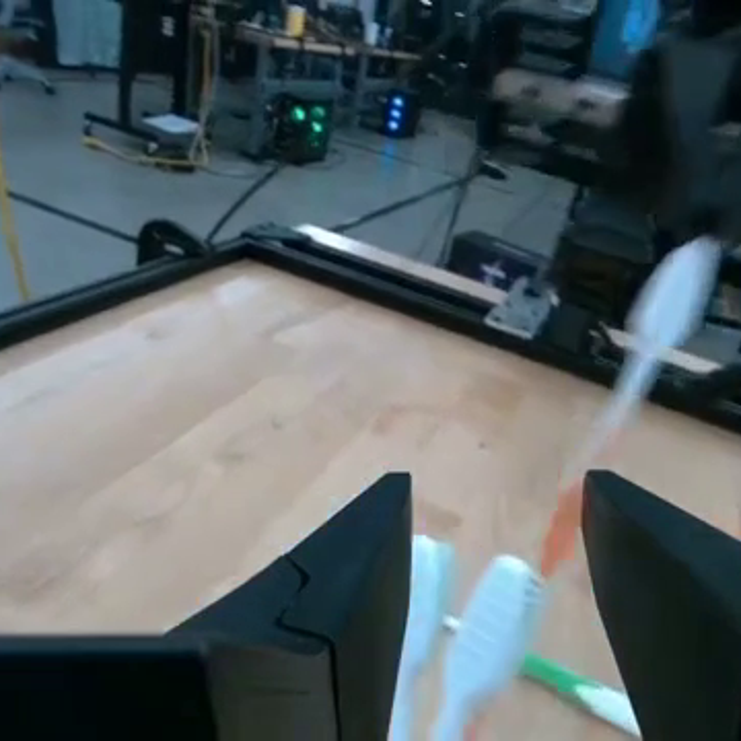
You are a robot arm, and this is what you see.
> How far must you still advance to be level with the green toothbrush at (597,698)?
155 millimeters
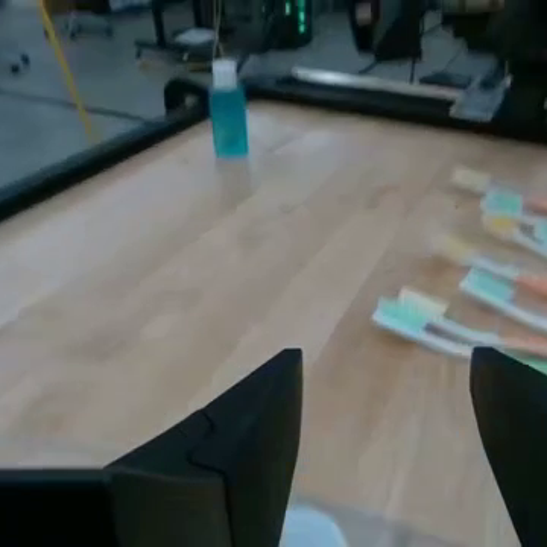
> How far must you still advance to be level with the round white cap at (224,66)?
422 millimeters
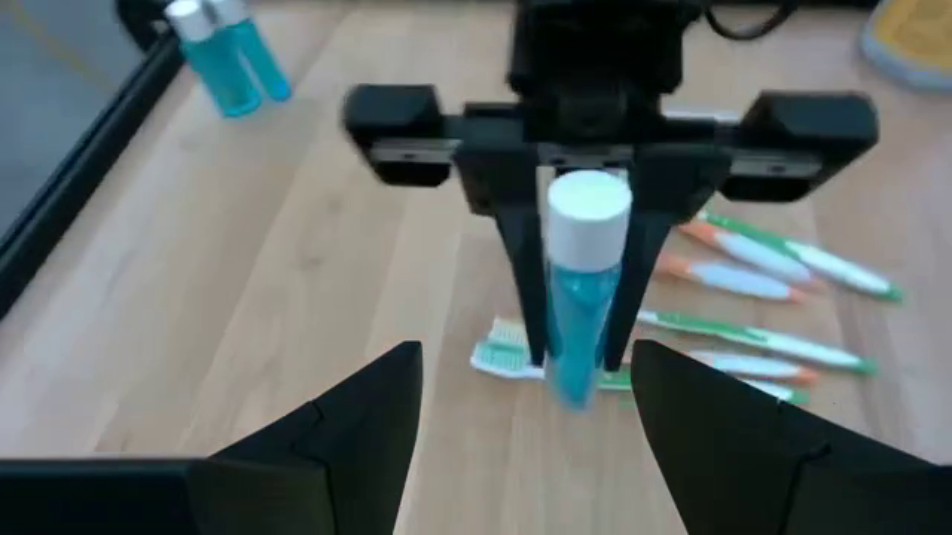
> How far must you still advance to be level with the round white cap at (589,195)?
31 millimeters
